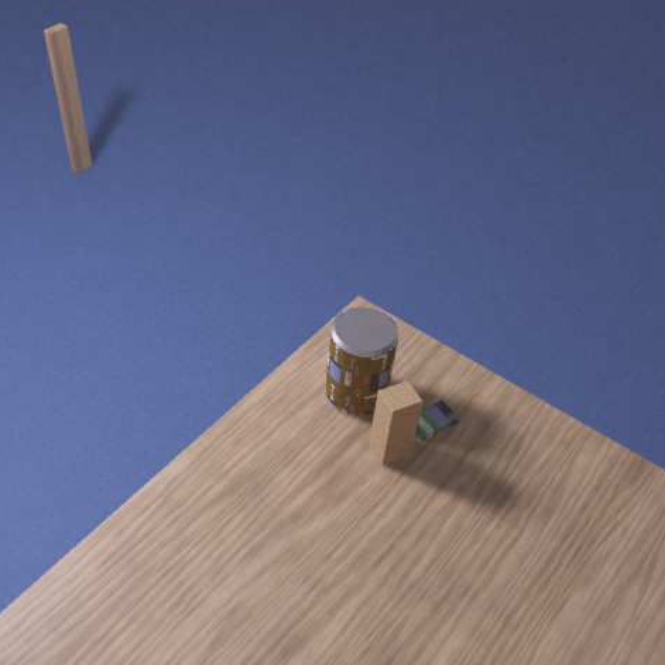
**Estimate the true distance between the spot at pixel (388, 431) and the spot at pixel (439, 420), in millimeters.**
Approx. 103 millimetres.

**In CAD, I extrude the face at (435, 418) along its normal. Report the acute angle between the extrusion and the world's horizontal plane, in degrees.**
Approx. 89 deg.

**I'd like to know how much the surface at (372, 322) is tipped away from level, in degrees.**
Approx. 0 deg.

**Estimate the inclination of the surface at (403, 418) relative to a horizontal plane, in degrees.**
Approx. 90 deg.

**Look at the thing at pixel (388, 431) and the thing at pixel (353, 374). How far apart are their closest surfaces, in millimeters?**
Approx. 35 millimetres.

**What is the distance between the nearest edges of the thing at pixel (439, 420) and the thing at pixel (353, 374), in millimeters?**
Approx. 33 millimetres.

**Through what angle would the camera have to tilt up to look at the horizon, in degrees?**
Approx. 47 deg.

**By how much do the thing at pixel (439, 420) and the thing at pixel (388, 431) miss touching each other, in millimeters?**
Approx. 19 millimetres.

